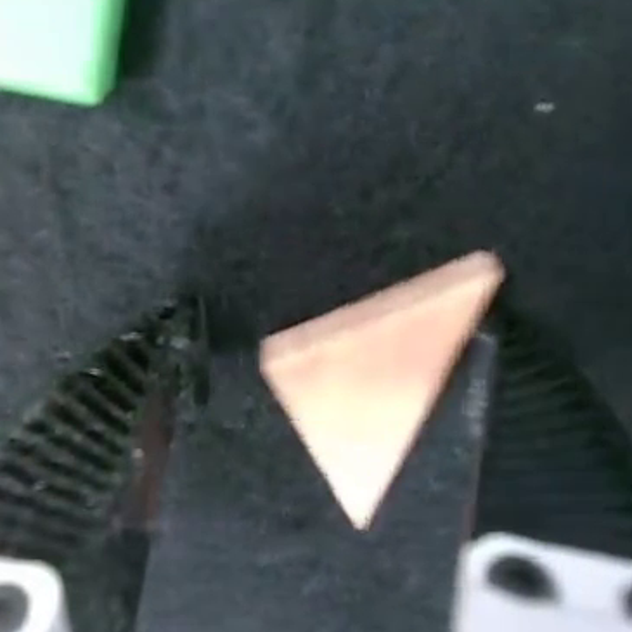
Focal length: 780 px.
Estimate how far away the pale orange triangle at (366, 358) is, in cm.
11.2
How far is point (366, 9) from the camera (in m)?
0.097
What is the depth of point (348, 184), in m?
0.106
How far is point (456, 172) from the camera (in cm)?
10.5
